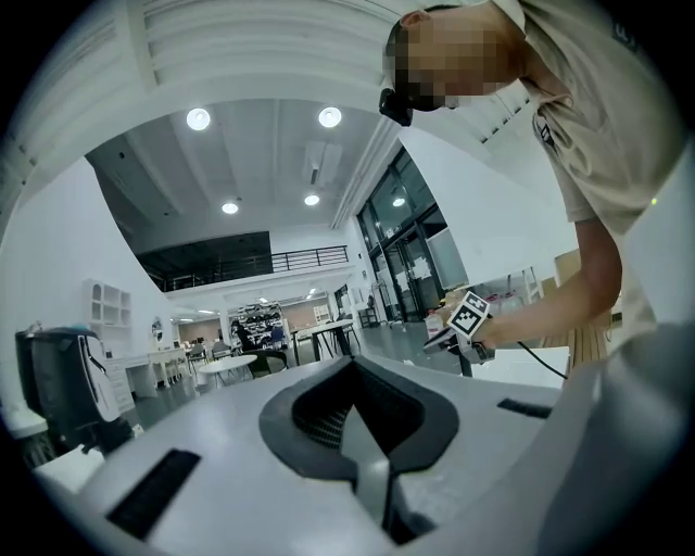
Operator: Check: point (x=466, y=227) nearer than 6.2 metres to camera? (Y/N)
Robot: Y.
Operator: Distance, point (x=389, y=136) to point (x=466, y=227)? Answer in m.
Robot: 3.25 metres.
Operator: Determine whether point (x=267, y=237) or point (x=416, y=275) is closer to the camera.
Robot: Point (x=416, y=275).
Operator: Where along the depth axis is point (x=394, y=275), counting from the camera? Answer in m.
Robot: 5.20 metres.
